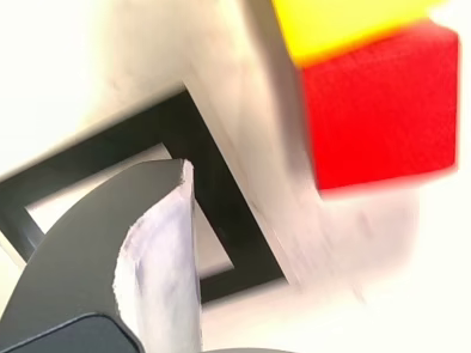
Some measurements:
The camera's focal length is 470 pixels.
For the red cube, the width is 39 millimetres.
